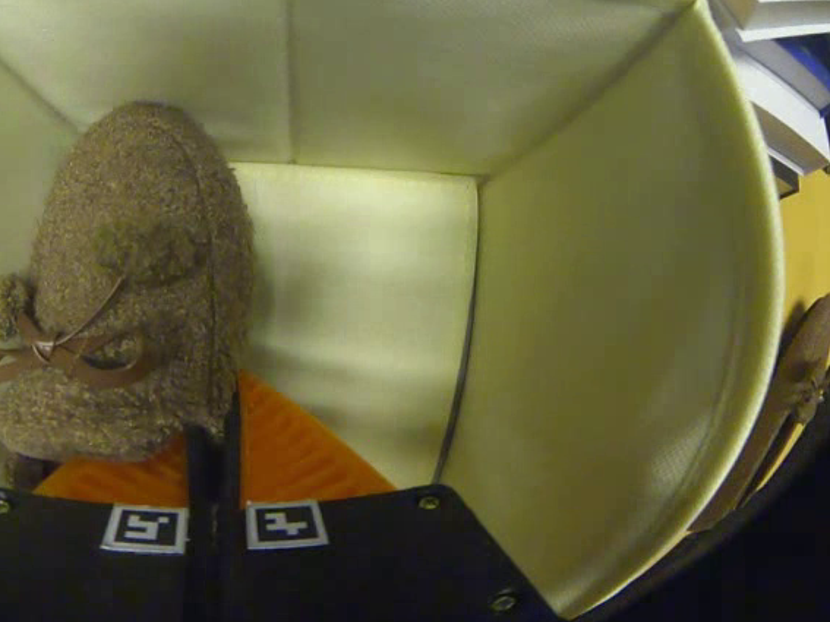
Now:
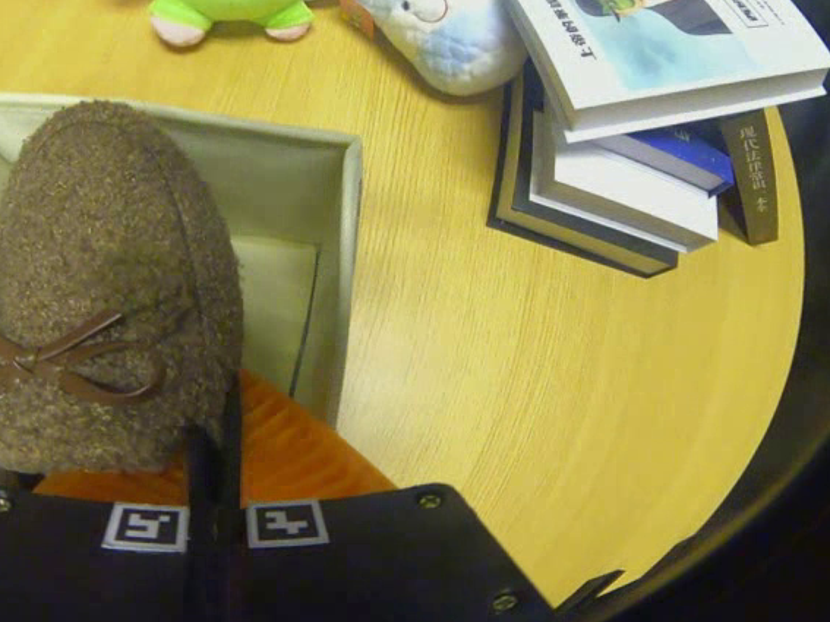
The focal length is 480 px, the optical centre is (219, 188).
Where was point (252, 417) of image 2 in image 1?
on the gripper
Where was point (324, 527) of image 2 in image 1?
on the gripper
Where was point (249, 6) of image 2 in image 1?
out of view
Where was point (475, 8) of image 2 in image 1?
out of view
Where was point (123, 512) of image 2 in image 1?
on the gripper
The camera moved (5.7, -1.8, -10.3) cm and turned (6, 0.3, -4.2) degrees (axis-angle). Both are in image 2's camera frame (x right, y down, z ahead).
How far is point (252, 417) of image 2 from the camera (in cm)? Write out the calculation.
Same point in image 1: it moves with the camera, so can't triangulate
Depth by eye: about 11.2 cm
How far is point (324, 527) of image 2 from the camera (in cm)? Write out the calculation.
Same point in image 1: it moves with the camera, so can't triangulate
Depth by eye: about 5.9 cm
